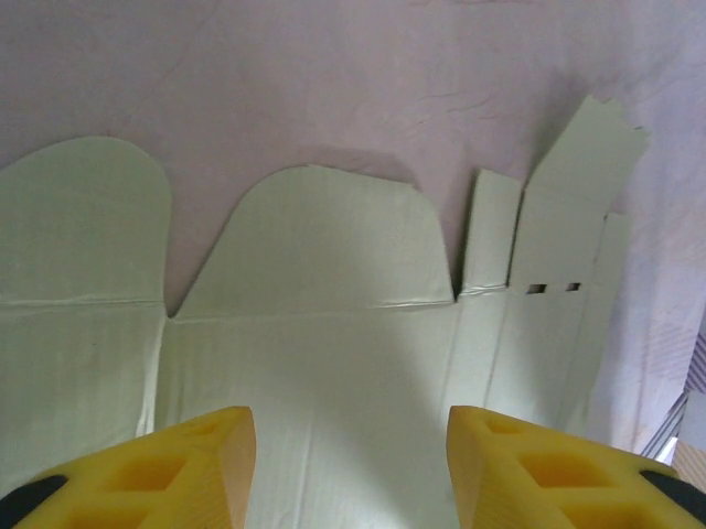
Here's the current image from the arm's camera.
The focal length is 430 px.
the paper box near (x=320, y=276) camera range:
11.8 cm
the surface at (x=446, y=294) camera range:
16.0 cm
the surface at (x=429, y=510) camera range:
19.0 cm
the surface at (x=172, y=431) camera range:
7.8 cm
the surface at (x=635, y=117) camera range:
24.5 cm
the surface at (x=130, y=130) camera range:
8.0 cm
